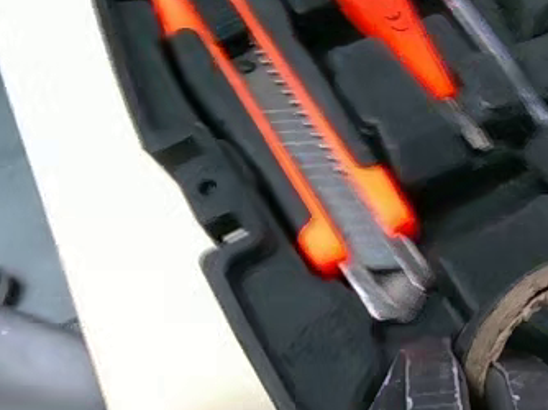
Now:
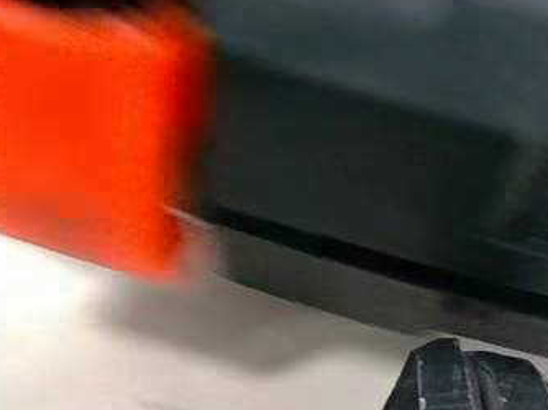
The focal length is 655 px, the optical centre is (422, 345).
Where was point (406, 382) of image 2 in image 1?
on the gripper
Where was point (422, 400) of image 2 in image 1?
on the gripper
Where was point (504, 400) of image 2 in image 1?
on the gripper
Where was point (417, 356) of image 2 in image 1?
on the gripper
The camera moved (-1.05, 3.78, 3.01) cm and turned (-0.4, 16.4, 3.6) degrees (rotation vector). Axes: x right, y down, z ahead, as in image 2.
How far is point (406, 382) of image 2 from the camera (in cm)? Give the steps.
Same point in image 1: it moves with the camera, so can't triangulate
Depth by eye: about 7.9 cm
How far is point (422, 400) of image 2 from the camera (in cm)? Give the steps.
Same point in image 1: it moves with the camera, so can't triangulate
Depth by eye: about 7.4 cm
